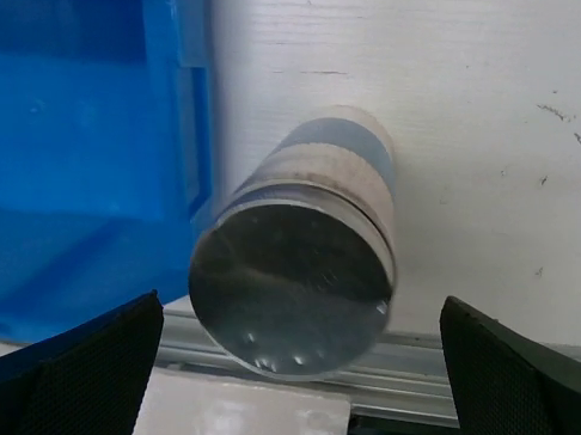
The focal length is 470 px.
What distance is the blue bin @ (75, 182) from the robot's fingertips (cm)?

20.8 cm

